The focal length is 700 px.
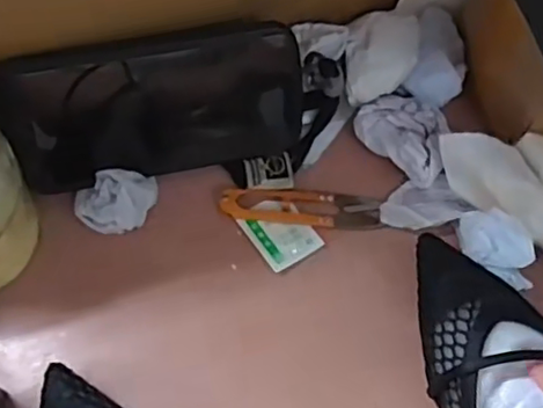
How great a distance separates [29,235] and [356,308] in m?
0.191

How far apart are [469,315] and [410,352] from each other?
4.3 cm

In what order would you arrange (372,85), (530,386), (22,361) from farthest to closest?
(372,85) > (22,361) > (530,386)

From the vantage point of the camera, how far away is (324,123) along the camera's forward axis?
44.5 cm

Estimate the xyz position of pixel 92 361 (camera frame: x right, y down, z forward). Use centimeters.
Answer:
(-9.9, 8.7, 38.4)

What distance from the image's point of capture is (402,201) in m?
0.425

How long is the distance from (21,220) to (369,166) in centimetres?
21.0

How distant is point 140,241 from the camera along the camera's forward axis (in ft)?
1.361

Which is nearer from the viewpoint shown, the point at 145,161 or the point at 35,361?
the point at 35,361

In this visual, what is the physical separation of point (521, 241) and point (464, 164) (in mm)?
53

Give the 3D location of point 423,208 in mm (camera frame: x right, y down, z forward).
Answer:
(91, 3, 415)

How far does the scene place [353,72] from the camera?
43.0cm

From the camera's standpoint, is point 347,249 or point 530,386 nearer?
point 530,386

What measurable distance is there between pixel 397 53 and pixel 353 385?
0.652ft

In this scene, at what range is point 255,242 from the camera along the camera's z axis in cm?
41.1

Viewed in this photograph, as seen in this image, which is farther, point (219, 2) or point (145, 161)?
point (145, 161)

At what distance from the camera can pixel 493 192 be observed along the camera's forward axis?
1.272ft

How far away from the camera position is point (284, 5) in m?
0.417

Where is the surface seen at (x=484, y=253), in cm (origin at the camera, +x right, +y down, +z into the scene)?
(12.0, 2.8, 38.8)

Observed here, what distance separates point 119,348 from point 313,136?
174mm

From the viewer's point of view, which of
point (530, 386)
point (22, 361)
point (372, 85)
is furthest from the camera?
point (372, 85)

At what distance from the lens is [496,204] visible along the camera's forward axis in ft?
1.276

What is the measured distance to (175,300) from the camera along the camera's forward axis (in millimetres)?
402
